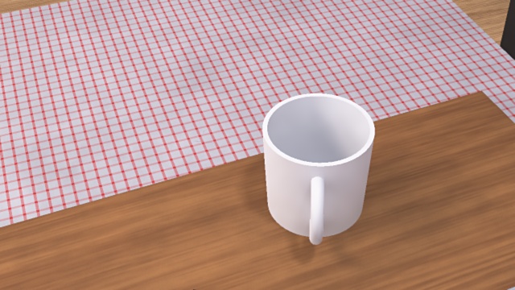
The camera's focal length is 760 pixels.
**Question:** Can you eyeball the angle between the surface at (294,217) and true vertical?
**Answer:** 2 deg

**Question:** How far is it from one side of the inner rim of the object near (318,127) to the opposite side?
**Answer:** 8.1cm

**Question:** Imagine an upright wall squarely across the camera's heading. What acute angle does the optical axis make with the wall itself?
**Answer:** 48 deg

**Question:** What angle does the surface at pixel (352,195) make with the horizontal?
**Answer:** 88 deg

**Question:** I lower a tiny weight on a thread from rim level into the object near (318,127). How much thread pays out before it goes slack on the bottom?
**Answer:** 7.9cm

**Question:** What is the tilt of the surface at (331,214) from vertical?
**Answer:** 2 deg

